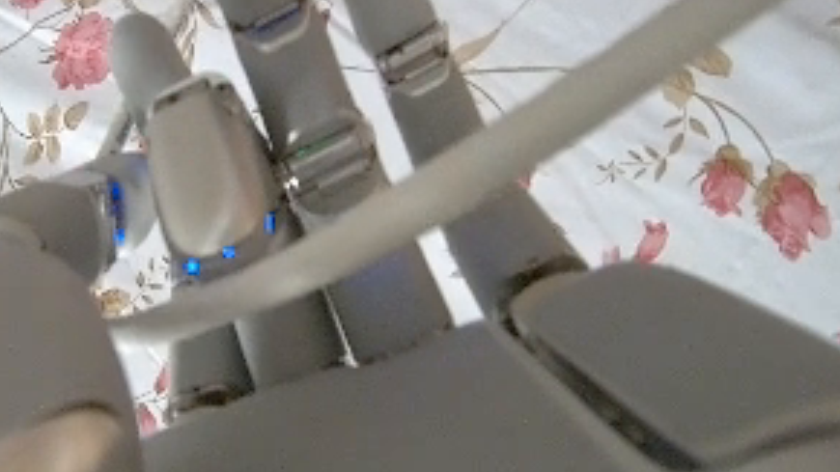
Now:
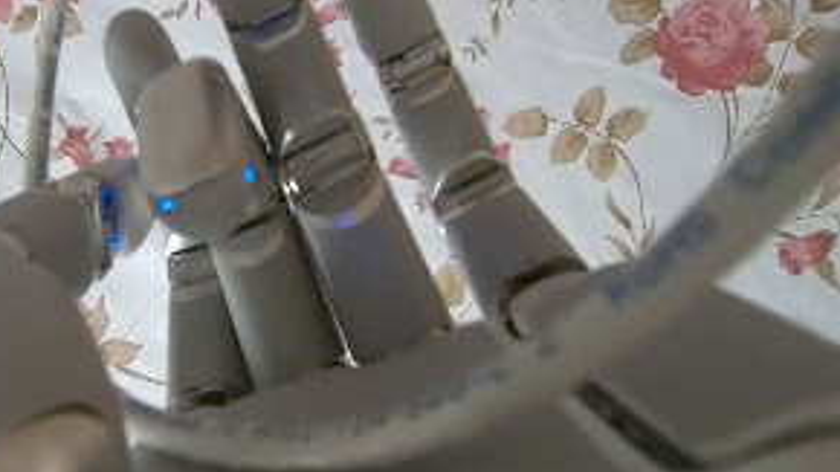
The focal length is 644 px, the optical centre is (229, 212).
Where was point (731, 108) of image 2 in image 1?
out of view
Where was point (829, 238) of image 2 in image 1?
out of view
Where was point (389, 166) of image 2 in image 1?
hidden
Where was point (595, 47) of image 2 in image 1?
out of view
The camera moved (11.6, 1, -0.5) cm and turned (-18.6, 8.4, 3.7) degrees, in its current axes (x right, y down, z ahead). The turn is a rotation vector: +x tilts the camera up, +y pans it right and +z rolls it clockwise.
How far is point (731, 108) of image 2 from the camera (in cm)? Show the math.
Same point in image 1: out of view, so can't triangulate
Estimated depth ≈ 33.1 cm
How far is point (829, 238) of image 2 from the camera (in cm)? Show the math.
Same point in image 1: out of view, so can't triangulate
Estimated depth ≈ 33.2 cm
